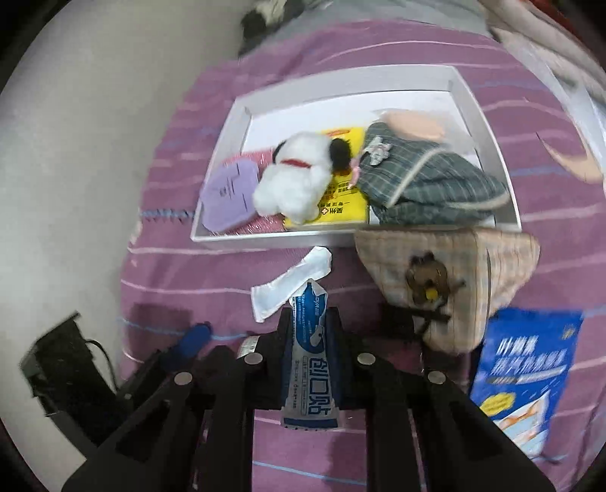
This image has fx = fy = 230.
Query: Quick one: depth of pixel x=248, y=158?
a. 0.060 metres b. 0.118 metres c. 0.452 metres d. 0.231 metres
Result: d
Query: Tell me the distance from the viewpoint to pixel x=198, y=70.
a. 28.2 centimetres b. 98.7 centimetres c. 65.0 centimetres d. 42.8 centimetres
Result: d
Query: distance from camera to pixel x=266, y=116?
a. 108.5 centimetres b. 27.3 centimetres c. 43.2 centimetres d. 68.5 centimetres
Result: b
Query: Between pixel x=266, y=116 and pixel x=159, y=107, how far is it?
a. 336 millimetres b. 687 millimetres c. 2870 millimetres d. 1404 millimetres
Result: a
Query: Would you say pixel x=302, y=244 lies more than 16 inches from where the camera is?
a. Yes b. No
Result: b
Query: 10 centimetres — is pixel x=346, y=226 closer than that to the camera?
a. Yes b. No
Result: b
